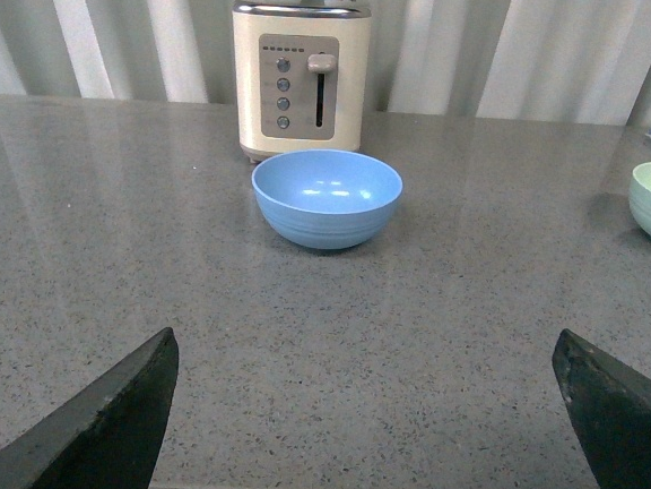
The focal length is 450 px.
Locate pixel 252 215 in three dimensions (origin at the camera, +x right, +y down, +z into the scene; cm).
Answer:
(-7.4, -2.9, 45.6)

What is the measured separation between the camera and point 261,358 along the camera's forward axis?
28.8 centimetres

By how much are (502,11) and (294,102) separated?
0.432 metres

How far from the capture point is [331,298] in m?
0.345

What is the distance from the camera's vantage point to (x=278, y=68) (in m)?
0.478

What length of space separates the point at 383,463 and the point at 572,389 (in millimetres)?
159

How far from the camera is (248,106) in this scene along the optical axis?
0.509m

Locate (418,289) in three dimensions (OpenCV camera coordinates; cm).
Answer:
(7.4, 3.6, 36.0)

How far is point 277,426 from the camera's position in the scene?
245 mm

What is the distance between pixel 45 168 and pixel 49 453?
1.894ft

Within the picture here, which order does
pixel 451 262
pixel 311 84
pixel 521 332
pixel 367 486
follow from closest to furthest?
pixel 367 486, pixel 521 332, pixel 451 262, pixel 311 84

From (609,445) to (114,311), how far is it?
0.314m

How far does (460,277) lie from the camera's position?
0.375 m

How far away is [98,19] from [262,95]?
16.40 inches

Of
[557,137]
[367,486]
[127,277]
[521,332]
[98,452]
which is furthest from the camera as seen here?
[557,137]

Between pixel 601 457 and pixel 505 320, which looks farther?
pixel 505 320

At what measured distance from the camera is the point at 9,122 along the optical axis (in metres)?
0.683

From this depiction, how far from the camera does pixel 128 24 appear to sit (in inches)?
29.44

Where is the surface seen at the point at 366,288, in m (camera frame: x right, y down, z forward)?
(0.033, 0.034, 0.358)

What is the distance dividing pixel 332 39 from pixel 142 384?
0.449 m

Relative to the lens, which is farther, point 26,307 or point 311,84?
point 311,84

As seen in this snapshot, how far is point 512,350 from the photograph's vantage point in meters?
0.303
